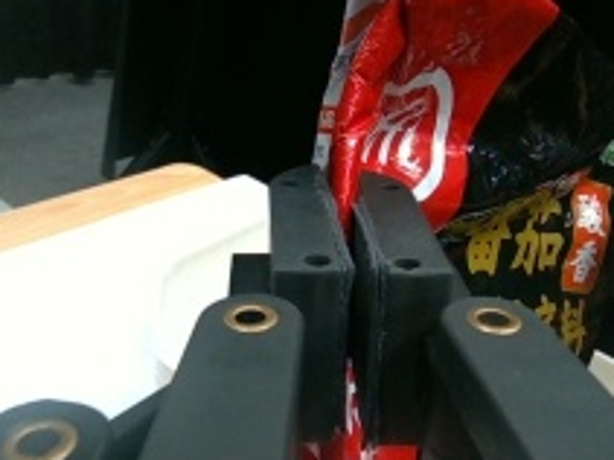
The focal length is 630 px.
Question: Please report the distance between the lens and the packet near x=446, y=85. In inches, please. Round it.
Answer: 5

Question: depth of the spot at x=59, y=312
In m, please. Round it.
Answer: 0.40

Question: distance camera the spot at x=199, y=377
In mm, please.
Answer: 65

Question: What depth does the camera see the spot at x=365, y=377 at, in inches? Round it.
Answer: 3

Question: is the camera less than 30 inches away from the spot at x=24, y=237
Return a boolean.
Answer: true

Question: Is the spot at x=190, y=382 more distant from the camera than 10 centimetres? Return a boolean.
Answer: false

